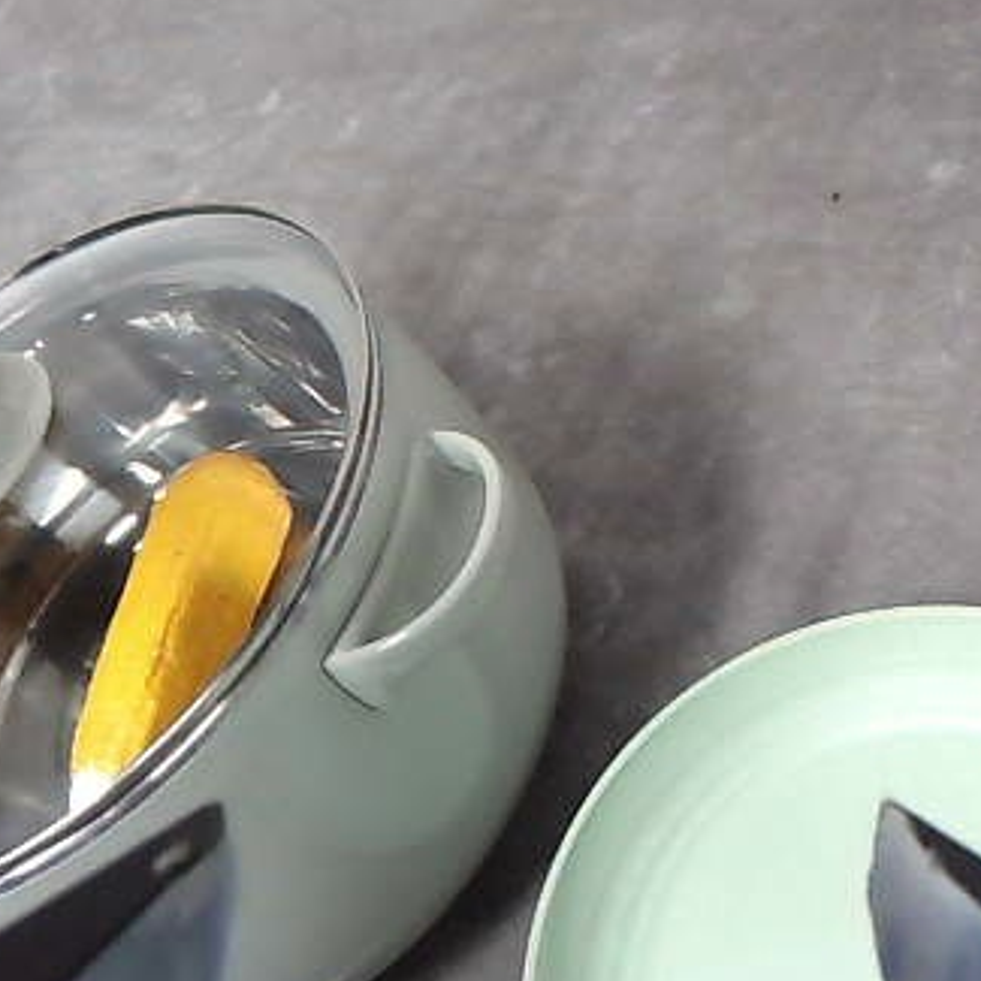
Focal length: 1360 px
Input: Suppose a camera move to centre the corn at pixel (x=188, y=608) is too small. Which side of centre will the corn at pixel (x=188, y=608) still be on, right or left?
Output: Left
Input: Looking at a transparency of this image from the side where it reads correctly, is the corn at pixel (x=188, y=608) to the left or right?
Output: Left
